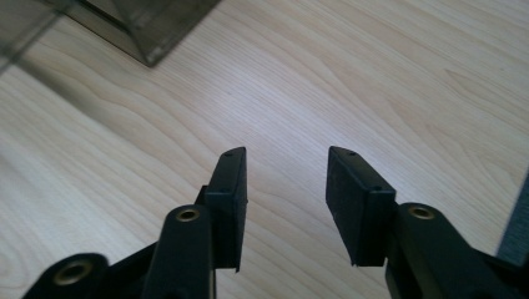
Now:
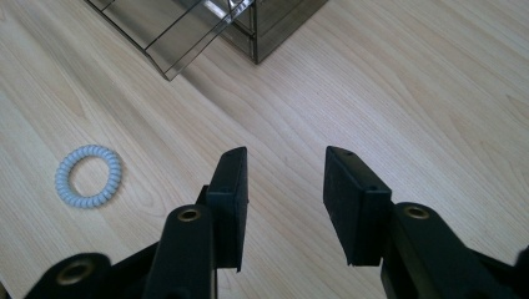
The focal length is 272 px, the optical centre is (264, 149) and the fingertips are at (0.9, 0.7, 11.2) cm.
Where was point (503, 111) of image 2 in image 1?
[445, 87]
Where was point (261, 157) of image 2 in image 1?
[161, 182]
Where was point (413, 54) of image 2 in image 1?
[337, 35]
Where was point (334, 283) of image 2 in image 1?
out of view
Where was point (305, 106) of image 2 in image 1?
[214, 111]
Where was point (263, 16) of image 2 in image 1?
[143, 4]
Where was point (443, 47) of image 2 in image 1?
[369, 25]
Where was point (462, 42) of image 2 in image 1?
[388, 18]
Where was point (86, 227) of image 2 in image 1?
out of view
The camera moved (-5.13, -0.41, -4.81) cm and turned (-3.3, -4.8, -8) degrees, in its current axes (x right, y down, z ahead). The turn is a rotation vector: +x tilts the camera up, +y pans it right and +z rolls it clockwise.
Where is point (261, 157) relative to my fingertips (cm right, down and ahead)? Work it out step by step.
Same point in image 1: (161, 182)
Lens distortion: small
With the camera's turn undone = (161, 182) rotated by (3.3, 4.8, 8) degrees = (184, 153)
Parallax in x = 184 - 261 = -77 px
Pixels from centre = 184 - 264 = -80 px
Depth = (focal length × move right - pixels from centre × move ahead) / parallax = (272 × (-5.13) - (-80) × (-4.81)) / (-77) = (-1395.36 - 384.8) / (-77) = -1780.16 / (-77) = 23.1 cm
Right of the camera = (x - centre x) × depth / focal length = (261 - 264) × 23.1 / 272 = -0.3 cm
Down from the camera = (y - centre y) × depth / focal length = (157 - 149) × 23.1 / 272 = 0.7 cm
Offset = (right, down, depth) - fingertips = (-0.3, 0.7, 23.1) - (0.9, 0.7, 11.2) = (-1.2, 0.0, 11.9) cm
If I closed now, would that point be between the fingertips? no
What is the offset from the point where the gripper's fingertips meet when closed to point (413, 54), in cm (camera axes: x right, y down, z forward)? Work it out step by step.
Same point in image 1: (337, 35)
Lens distortion: small
With the camera's turn undone = (337, 35) rotated by (3.3, 4.8, 8) degrees = (382, 26)
Parallax in x = 382 - 413 = -31 px
Pixels from centre = 382 - 264 = 118 px
Depth = (focal length × move right - pixels from centre × move ahead) / parallax = (272 × (-5.13) - 118 × (-4.81)) / (-31) = (-1395.36 - (-567.58)) / (-31) = -827.78 / (-31) = 26.7 cm
Right of the camera ≈ 14.8 cm
Down from the camera ≈ -9.5 cm
Offset = (right, down, depth) - fingertips = (14.8, -9.5, 26.7) - (0.9, 0.7, 11.2) = (13.9, -10.2, 15.5) cm
If I closed now, would that point be between the fingertips? no
